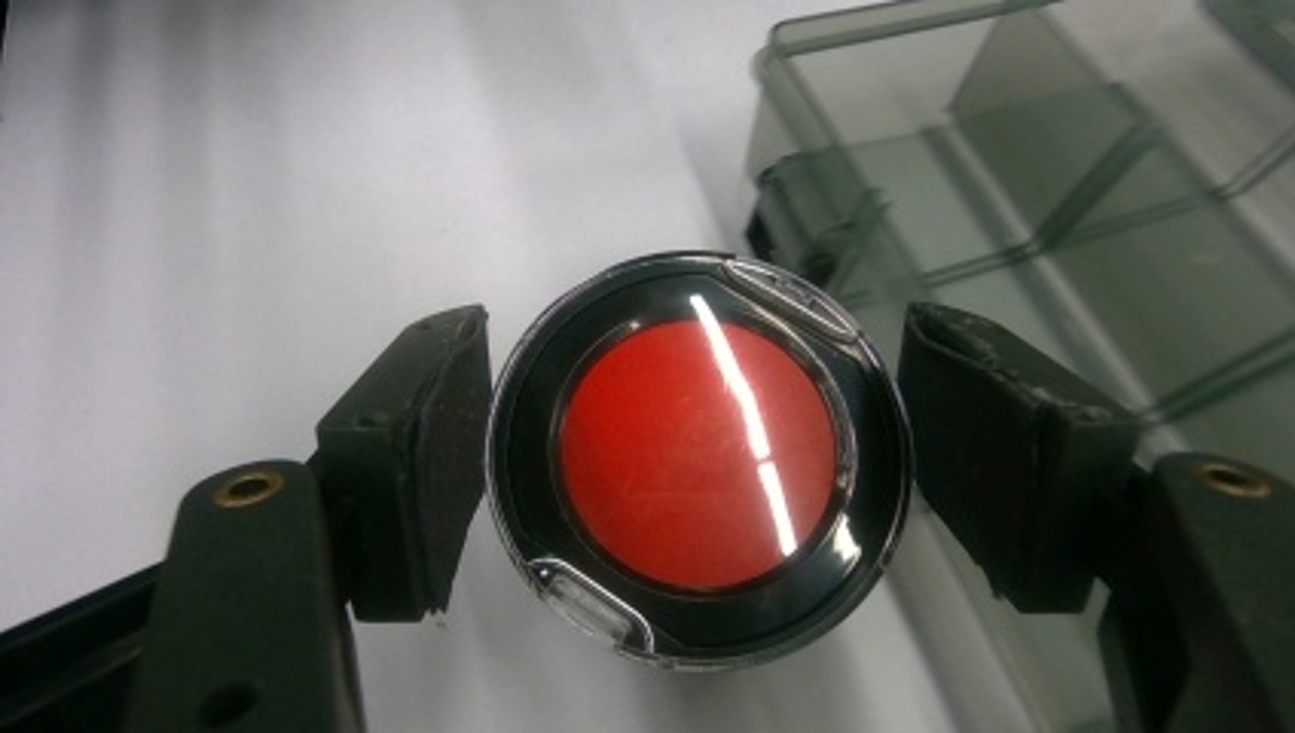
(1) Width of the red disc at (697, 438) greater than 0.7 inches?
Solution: Yep.
